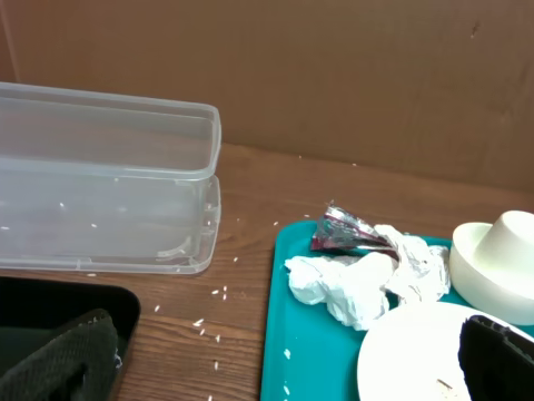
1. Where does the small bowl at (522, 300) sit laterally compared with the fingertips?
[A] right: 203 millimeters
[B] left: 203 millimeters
A
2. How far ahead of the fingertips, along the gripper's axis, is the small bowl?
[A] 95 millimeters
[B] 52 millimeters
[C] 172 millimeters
C
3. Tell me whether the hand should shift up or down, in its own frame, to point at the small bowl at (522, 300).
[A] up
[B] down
B
